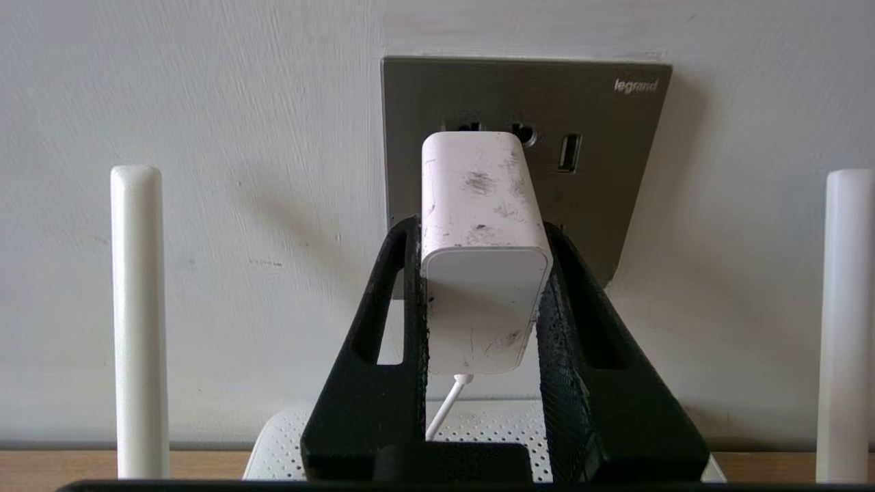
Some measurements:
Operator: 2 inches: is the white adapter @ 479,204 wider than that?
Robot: nope
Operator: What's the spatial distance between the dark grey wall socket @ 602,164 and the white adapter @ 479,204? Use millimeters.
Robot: approximately 64 millimeters
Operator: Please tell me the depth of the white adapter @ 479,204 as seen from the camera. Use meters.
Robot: approximately 0.105 meters
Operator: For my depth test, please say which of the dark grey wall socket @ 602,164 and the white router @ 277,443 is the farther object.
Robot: the white router
